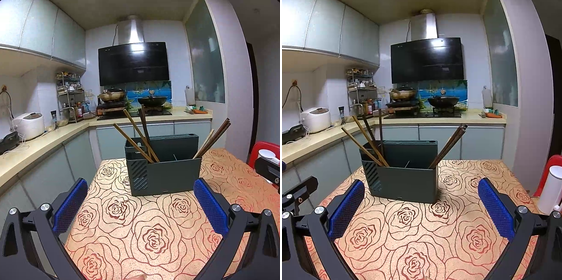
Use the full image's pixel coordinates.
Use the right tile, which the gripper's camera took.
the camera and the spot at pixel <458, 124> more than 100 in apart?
no
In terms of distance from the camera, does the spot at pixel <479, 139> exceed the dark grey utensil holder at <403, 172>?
yes
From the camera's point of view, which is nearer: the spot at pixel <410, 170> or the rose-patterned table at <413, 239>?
rose-patterned table at <413, 239>
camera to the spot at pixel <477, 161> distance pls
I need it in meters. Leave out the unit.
0.588
